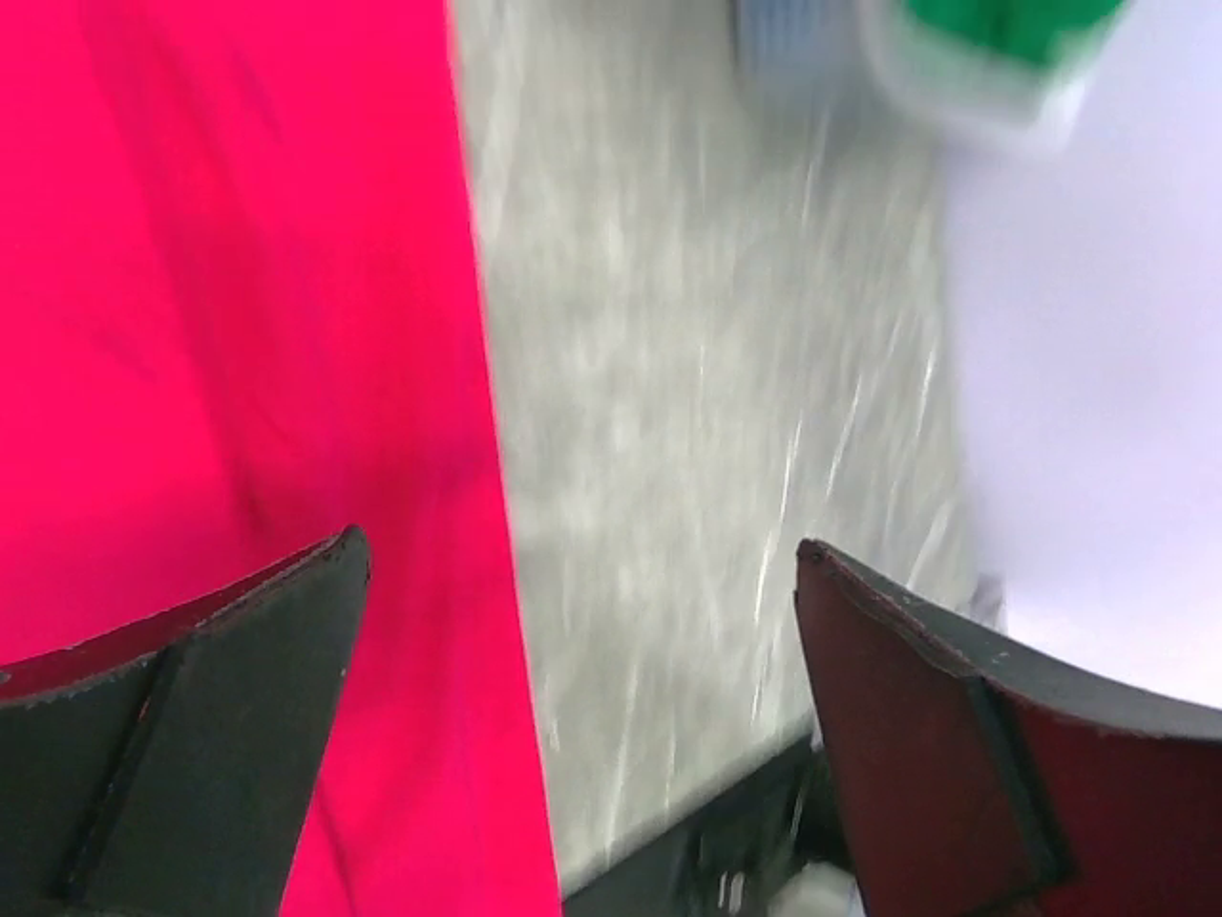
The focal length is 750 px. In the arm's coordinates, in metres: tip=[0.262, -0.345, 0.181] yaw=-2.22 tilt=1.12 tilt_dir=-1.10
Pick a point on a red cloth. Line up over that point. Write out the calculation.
Red cloth: pixel (243, 371)
Where the gripper would land: (297, 531)
Gap right in the image ≈ -0.022 m
Gap up in the image ≈ 0.054 m
Image right, in the arm's axes = (cos(yaw), sin(yaw)) = (cos(-2.22), sin(-2.22)) = (-0.605, -0.797)
Image up, in the arm's axes = (-sin(yaw), cos(yaw)) = (0.797, -0.605)
Move = gap right * image right + gap up * image up = -0.022 * (-0.605, -0.797) + 0.054 * (0.797, -0.605) = (0.056, -0.015) m
New position = tip + move = (0.262, -0.345) + (0.056, -0.015) = (0.318, -0.360) m
Distance to move = sqrt(0.056^2 + (-0.015)^2) = 0.058 m
Lined up before the move (within 0.02 m)? 0.058 >= 0.02, so no
